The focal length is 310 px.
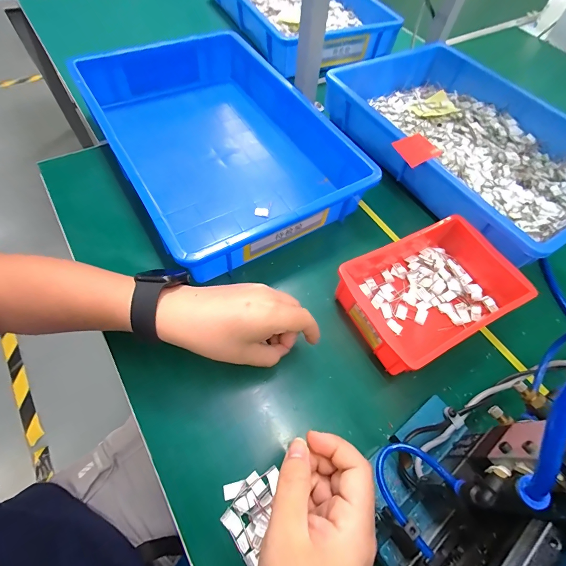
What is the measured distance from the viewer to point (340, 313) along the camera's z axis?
389 mm

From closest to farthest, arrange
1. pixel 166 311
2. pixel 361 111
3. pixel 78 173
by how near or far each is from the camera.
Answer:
pixel 166 311 → pixel 78 173 → pixel 361 111

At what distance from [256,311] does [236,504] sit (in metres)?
0.175

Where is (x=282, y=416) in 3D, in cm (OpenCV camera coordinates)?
(-0.1, 13.9, 32.2)

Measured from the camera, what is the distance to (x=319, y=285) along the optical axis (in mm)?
406

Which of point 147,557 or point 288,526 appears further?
point 147,557

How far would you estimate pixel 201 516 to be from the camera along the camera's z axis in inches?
10.66

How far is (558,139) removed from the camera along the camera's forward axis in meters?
0.486

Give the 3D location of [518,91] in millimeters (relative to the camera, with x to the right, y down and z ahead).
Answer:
(382, -310, 501)

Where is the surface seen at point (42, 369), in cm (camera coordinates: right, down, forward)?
(-72.7, 26.2, 93.3)

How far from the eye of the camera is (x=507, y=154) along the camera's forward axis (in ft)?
1.647

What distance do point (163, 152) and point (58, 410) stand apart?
32.91 inches

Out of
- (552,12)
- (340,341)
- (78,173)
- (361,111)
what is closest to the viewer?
(340,341)

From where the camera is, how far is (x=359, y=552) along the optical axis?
0.616 feet

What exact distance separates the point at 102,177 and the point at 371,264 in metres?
0.398

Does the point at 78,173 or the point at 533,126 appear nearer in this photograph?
the point at 78,173

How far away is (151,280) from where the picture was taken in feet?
0.862

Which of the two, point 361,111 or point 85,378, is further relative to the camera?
point 85,378

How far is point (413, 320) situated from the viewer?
1.251 feet

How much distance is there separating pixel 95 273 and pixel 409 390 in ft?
1.136

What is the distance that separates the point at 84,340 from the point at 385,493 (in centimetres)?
101.5

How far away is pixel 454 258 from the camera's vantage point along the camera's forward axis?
42.3 cm

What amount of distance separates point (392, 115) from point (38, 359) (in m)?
1.141
